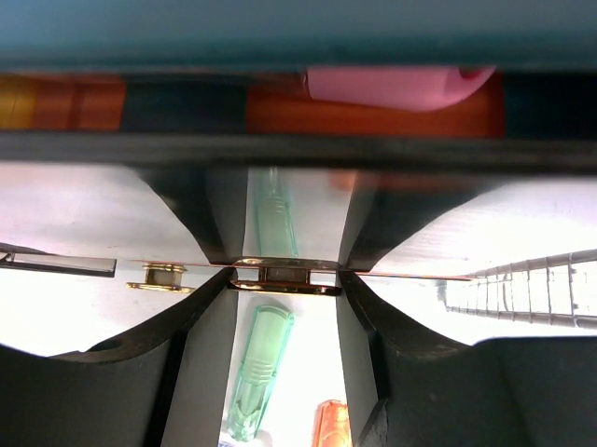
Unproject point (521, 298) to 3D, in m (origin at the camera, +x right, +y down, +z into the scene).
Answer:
(0.084, 0.027, 0.138)

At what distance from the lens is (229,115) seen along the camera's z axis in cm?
6.1

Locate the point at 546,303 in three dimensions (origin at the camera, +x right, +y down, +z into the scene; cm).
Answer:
(8.2, 2.6, 12.2)

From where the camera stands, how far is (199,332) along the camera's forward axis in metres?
0.089

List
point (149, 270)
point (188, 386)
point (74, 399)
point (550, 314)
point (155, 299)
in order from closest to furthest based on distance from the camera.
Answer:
point (74, 399) < point (188, 386) < point (550, 314) < point (149, 270) < point (155, 299)

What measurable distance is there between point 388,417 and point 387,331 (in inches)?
0.76

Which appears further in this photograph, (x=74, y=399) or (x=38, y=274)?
(x=38, y=274)

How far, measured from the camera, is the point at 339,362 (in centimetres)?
23.7

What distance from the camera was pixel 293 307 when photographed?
0.246m

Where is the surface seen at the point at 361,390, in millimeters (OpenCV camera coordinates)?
(14, 39, 87)

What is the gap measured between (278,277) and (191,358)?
0.203 ft

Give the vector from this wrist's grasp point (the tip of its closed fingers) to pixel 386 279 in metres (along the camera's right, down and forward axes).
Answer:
(0.062, 0.016, 0.094)

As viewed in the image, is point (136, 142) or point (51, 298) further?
point (51, 298)

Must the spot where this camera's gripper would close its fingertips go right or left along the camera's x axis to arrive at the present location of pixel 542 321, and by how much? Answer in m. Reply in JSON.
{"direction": "right", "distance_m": 0.088}

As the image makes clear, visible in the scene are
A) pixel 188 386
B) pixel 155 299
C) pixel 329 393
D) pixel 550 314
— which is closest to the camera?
pixel 188 386

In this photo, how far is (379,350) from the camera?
70 millimetres

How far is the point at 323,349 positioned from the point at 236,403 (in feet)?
0.211

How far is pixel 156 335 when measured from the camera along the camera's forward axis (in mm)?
80

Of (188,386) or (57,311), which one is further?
(57,311)

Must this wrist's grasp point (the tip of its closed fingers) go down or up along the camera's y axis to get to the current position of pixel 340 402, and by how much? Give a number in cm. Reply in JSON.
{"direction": "down", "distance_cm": 9.1}

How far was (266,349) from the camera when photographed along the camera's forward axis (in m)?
0.232

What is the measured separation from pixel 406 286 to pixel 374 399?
0.179 metres

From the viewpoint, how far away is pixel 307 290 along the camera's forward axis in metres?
0.140

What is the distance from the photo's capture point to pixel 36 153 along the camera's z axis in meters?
0.062

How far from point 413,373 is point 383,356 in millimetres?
18

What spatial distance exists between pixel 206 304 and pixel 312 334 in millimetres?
154

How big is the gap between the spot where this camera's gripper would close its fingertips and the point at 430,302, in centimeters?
13.0
